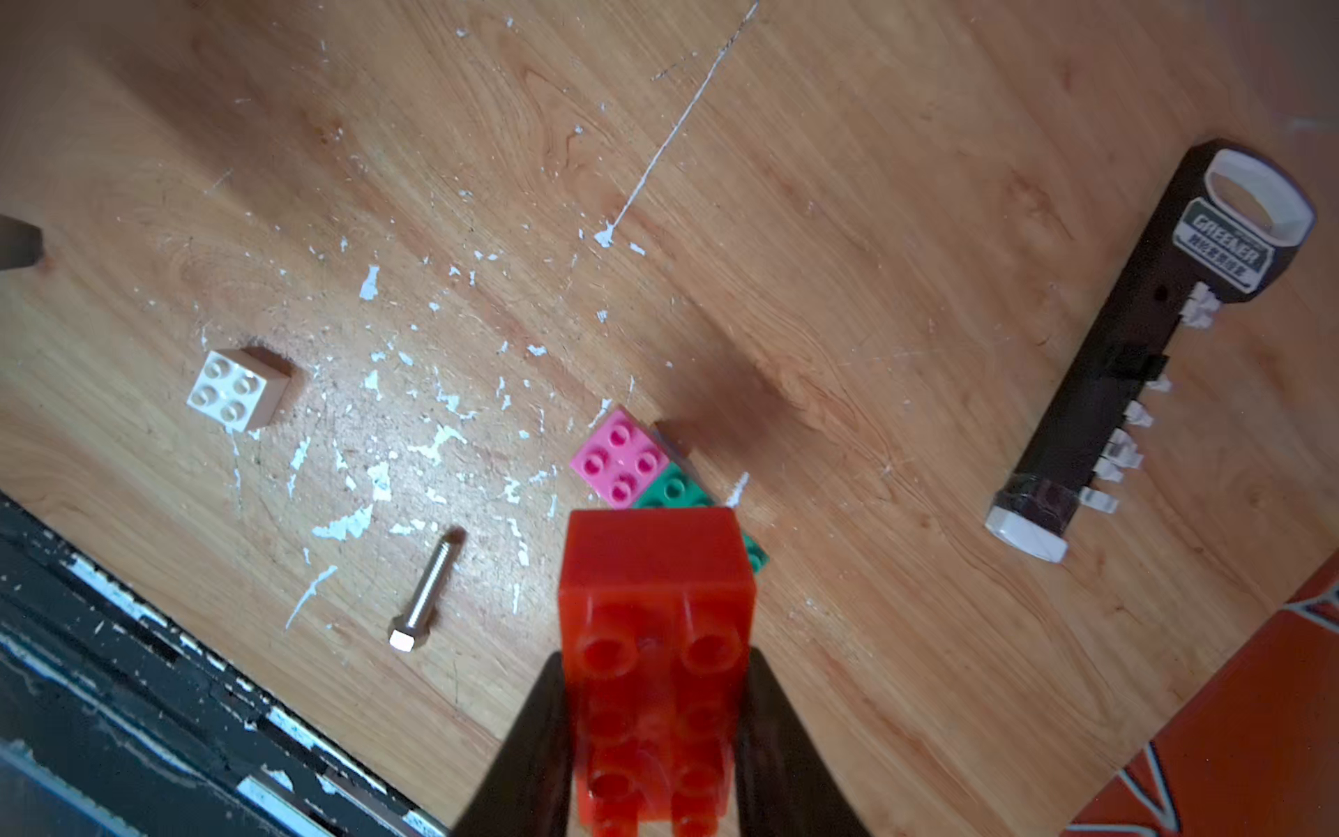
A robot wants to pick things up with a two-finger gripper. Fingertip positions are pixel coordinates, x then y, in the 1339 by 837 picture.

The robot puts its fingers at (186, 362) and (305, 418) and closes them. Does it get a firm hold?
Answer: Yes

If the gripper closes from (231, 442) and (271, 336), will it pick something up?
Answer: Yes

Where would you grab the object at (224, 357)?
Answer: [[199, 363], [293, 412]]

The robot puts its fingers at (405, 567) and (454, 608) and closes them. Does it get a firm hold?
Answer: Yes

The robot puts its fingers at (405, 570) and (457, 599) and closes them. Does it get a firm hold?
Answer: Yes

